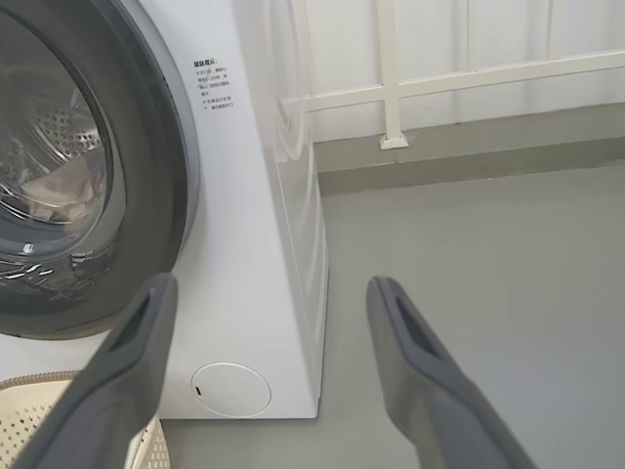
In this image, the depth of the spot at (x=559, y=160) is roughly 1.174 m.
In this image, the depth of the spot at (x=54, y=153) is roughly 0.558 m.
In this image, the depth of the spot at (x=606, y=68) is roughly 1.190 m.
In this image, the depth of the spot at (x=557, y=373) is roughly 0.665 m.
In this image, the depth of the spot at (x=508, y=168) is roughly 1.191 m.
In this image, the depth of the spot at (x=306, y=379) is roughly 0.589 m.
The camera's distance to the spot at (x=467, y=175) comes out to 1.201 m.
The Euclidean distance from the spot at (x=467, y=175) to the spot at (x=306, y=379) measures 0.787 m.
